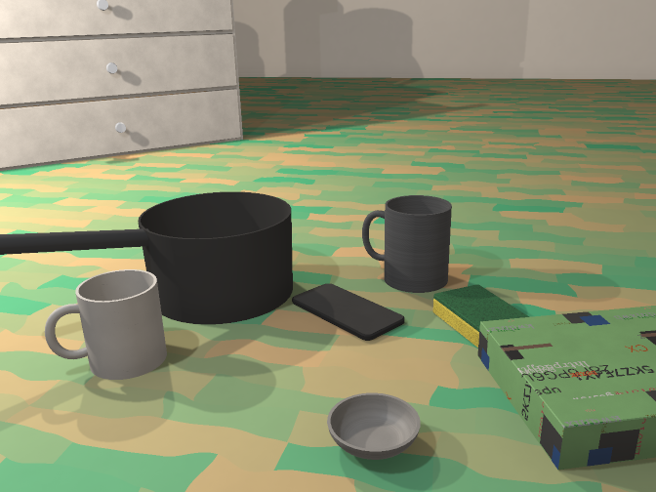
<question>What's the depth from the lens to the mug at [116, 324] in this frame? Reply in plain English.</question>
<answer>632 mm or so.</answer>
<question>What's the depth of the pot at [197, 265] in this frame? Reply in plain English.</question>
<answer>734 mm or so.</answer>
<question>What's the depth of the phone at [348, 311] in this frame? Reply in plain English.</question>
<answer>770 mm or so.</answer>
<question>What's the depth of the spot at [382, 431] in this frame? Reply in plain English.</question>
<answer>557 mm or so.</answer>
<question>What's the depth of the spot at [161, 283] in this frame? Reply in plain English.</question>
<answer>767 mm or so.</answer>
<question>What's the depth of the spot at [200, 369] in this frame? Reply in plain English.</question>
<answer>670 mm or so.</answer>
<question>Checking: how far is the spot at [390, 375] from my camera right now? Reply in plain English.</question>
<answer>Approximately 650 mm.</answer>
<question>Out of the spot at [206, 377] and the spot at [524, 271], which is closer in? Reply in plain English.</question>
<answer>The spot at [206, 377] is closer to the camera.</answer>
